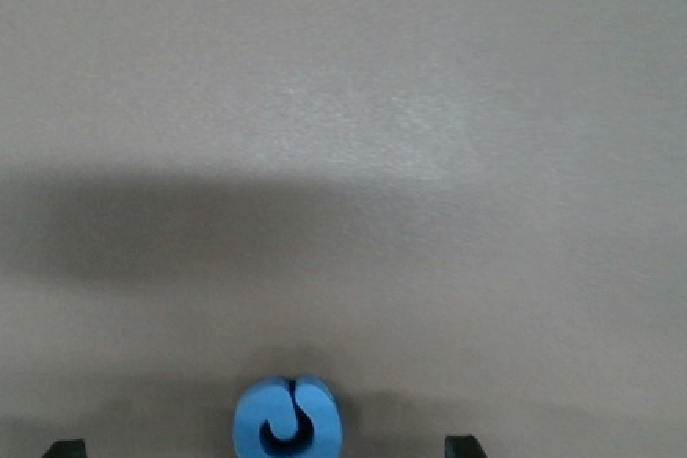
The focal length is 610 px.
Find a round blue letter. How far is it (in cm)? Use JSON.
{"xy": [287, 433], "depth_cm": 17.5}
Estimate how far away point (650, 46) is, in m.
0.179
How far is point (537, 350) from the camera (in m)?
0.185
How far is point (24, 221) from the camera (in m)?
0.179
